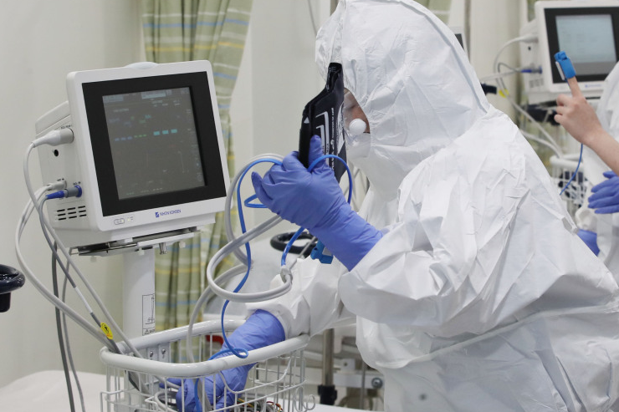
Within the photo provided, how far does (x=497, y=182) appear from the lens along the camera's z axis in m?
1.41

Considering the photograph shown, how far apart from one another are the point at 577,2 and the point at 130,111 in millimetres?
2852

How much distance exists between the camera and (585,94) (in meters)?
4.00

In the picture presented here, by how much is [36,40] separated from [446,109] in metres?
1.53

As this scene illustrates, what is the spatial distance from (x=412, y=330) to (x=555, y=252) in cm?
26

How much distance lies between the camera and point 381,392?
10.5 ft

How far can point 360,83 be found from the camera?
60.0 inches

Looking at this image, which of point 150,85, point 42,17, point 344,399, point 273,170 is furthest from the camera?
point 344,399

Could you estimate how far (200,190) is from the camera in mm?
1729

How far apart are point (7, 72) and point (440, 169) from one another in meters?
1.51

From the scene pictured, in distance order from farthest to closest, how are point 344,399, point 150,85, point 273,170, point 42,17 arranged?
point 344,399, point 42,17, point 150,85, point 273,170

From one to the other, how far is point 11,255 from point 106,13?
82 cm

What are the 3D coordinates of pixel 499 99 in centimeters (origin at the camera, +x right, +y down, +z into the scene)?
(104, -58, 534)

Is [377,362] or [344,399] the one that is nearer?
[377,362]

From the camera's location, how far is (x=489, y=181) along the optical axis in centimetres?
141

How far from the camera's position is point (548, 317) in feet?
4.90

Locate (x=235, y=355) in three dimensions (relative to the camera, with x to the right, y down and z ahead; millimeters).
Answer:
(-107, 219, 1475)

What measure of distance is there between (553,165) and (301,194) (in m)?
2.93

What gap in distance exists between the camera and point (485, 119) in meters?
1.56

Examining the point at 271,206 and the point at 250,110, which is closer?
the point at 271,206

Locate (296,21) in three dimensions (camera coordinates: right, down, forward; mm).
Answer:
(-49, -705, 3777)

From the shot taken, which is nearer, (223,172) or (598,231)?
(223,172)

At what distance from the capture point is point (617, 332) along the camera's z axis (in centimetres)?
156
